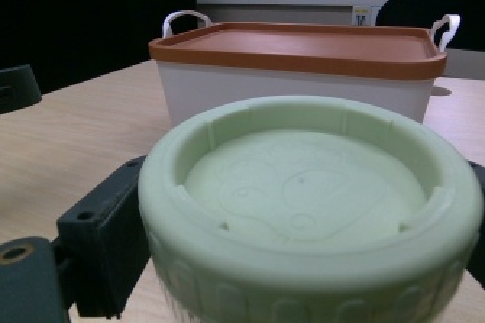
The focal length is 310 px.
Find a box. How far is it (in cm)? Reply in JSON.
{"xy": [228, 63], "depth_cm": 25.7}
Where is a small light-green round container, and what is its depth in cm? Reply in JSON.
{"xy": [311, 203], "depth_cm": 7.9}
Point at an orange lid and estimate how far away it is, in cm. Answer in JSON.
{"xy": [401, 44], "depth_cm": 30.4}
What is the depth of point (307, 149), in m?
0.097
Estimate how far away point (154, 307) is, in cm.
16.1
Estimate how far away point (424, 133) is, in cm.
8.5
